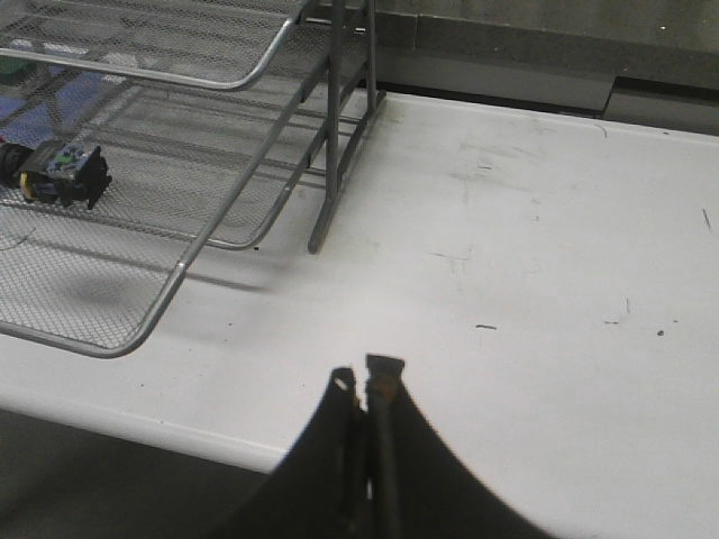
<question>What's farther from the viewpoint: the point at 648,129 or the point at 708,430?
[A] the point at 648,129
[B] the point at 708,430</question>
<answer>A</answer>
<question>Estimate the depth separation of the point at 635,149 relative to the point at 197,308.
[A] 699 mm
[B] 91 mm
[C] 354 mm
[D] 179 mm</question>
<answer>D</answer>
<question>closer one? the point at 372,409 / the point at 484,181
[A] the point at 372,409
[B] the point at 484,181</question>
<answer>A</answer>
